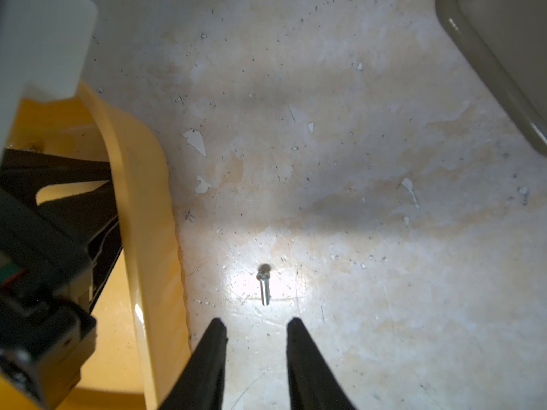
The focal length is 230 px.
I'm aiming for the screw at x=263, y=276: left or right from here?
Right.
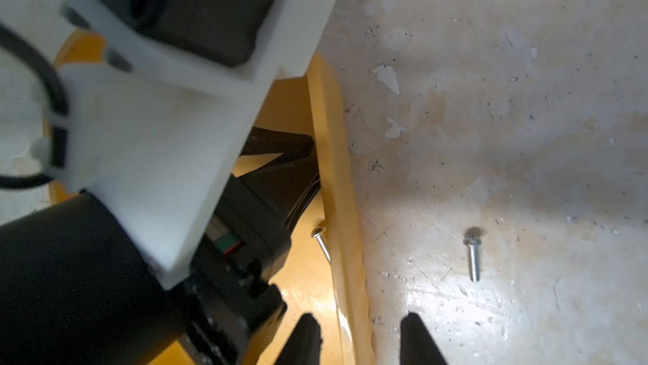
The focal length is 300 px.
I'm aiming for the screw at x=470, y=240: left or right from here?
Right.
